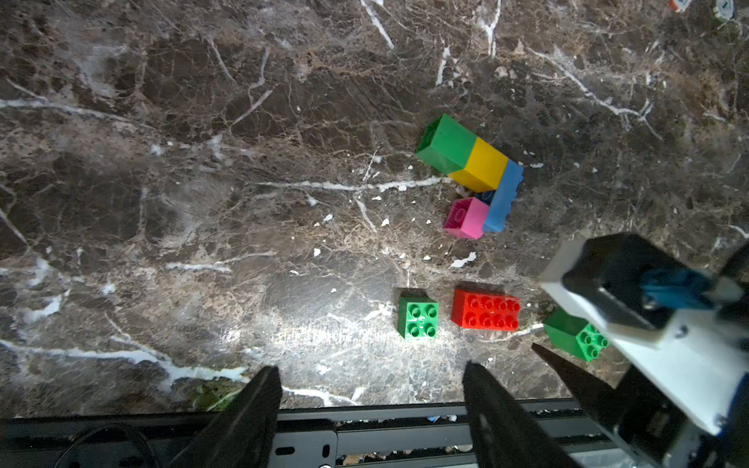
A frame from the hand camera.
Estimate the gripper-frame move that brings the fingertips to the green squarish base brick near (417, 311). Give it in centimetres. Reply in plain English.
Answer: Using the gripper's own axes, the move from the fingertips to the green squarish base brick near (417, 311) is 4.5 centimeters right, 8.2 centimeters down and 11.7 centimeters forward.
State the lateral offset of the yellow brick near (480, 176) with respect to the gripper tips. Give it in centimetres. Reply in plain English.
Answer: 10.3 centimeters right to line up with the yellow brick near (480, 176).
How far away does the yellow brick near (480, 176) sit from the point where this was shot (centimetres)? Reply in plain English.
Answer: 23.9 centimeters.
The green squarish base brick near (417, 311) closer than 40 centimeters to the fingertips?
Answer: Yes.
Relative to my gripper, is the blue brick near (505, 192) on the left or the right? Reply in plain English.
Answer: Right for the blue brick near (505, 192).
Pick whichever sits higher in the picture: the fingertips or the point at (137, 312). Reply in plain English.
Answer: In the picture, the point at (137, 312) appears higher than the fingertips.
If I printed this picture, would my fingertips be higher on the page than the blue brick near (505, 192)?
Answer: No.
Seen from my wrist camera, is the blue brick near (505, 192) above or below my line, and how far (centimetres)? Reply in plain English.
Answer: A correction of 0.5 centimeters up.
